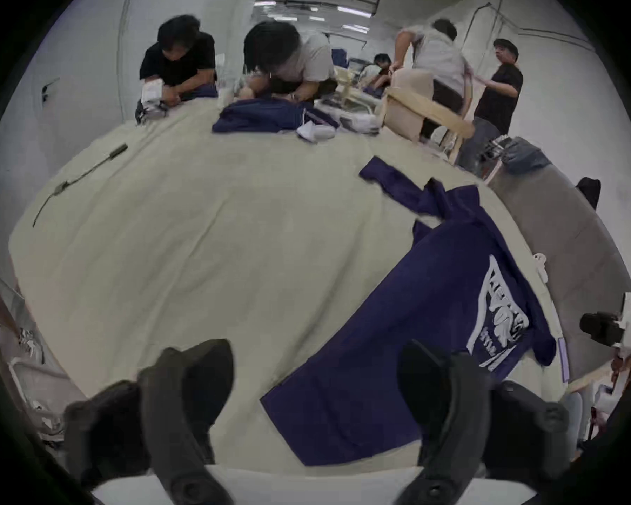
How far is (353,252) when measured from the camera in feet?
0.922

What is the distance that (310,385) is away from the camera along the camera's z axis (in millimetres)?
163

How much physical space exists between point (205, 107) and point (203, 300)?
2.823 ft

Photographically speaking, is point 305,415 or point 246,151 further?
point 246,151

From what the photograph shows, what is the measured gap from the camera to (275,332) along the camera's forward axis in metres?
0.193

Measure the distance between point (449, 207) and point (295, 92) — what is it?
2.693 ft

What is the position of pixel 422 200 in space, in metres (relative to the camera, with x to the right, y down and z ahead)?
(0.236, -0.115, 0.392)

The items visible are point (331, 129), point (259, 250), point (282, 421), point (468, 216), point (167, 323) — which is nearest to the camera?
point (282, 421)

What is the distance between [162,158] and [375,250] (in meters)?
0.500

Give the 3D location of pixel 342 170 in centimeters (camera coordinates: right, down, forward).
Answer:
(6.1, -18.4, 42.2)

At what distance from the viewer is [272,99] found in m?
0.484

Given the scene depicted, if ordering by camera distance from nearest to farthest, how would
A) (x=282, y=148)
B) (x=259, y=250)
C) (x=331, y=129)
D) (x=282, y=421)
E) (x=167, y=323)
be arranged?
(x=282, y=421) < (x=167, y=323) < (x=259, y=250) < (x=282, y=148) < (x=331, y=129)

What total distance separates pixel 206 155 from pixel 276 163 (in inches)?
6.38

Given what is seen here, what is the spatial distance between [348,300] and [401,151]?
2.137ft

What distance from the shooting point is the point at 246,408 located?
0.140m

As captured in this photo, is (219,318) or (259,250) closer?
(219,318)

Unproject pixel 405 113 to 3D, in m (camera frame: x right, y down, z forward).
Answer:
(0.442, -0.683, 0.763)

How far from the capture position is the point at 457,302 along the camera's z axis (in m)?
0.241

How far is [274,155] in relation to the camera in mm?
407

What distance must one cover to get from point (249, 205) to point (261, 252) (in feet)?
0.309

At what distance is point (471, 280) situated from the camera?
0.871 ft

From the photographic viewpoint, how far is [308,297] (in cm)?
22.5

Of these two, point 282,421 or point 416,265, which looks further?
point 416,265
